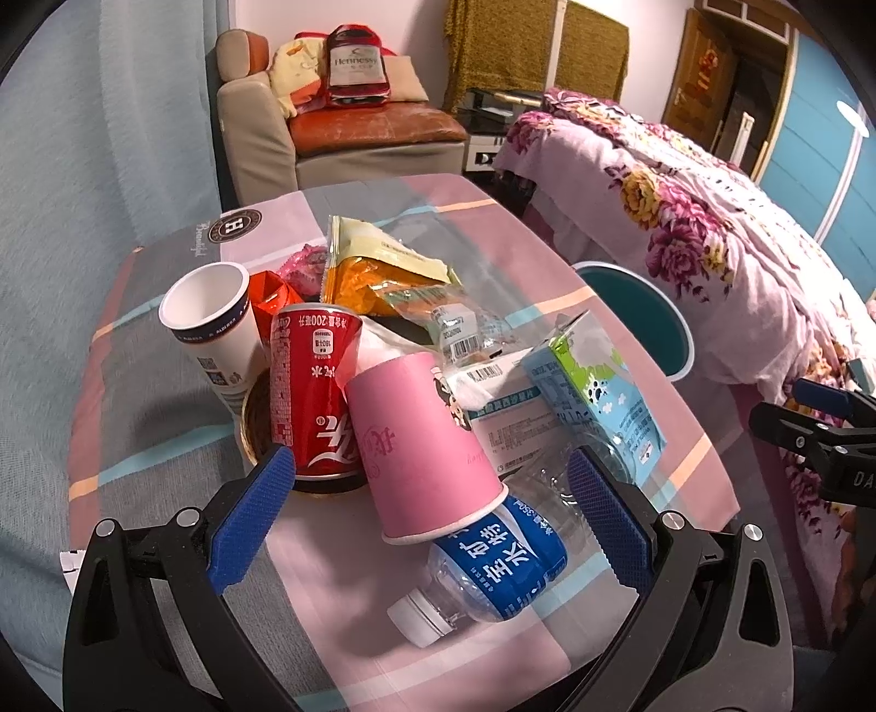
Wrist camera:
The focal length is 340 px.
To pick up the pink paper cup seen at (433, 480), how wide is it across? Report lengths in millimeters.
56 millimeters
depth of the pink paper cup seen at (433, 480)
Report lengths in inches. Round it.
6 inches
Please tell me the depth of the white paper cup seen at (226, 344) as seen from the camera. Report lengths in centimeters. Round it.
17 centimeters
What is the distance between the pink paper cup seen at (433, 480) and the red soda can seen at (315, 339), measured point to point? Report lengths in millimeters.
93 millimeters
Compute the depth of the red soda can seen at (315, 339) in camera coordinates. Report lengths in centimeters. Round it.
17 centimeters
